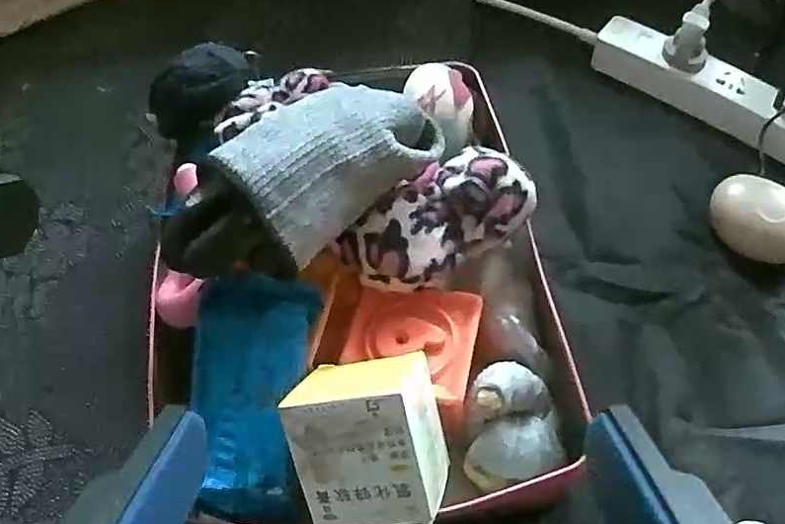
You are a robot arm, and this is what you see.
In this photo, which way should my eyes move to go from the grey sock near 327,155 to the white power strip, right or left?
Right
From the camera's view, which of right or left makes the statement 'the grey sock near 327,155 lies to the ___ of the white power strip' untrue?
Right
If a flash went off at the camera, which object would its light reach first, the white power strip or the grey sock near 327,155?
The grey sock
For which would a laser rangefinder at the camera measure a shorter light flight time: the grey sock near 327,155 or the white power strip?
The grey sock
